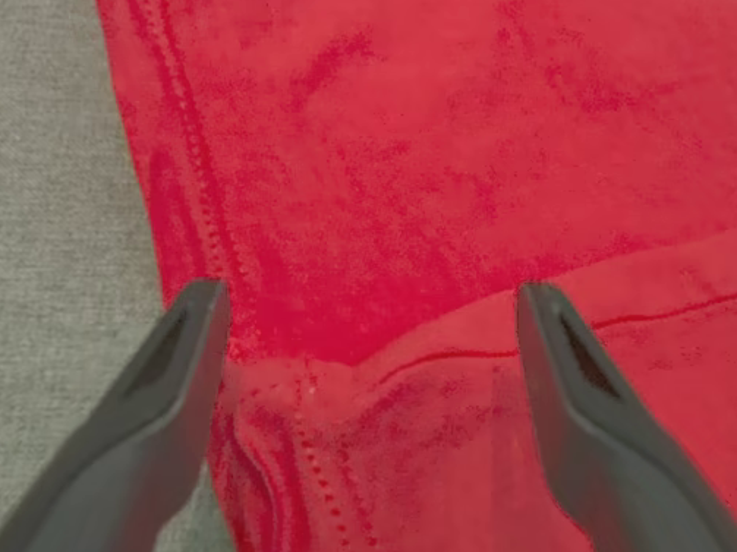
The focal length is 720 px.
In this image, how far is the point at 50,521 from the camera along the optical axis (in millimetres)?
68

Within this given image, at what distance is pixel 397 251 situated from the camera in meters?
0.149

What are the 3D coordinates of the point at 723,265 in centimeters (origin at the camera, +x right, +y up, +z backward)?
(7.4, 0.2, -15.0)

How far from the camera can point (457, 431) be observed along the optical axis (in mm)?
132

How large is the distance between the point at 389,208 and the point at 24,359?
7.9cm

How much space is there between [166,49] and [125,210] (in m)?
0.036

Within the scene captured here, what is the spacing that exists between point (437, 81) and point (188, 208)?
67mm

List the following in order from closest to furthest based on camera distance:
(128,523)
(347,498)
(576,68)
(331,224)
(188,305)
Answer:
1. (128,523)
2. (188,305)
3. (347,498)
4. (331,224)
5. (576,68)

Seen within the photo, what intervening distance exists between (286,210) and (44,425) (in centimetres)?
6.2

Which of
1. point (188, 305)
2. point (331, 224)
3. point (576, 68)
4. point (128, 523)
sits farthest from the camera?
point (576, 68)

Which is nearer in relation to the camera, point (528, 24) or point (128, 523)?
point (128, 523)

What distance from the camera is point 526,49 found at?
6.90 inches

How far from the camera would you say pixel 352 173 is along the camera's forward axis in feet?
0.506

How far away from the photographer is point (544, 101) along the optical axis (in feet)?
0.557

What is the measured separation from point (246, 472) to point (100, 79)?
105 millimetres

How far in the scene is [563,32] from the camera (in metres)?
0.178

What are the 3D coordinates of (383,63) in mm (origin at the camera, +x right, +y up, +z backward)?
(4, 50, -167)

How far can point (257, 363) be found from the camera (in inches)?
5.22

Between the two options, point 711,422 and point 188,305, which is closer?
point 188,305

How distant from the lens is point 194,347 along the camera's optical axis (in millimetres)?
92

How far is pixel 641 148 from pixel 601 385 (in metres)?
0.095

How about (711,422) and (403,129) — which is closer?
(711,422)

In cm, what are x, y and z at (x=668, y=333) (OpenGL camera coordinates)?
(6.0, -1.1, -14.4)
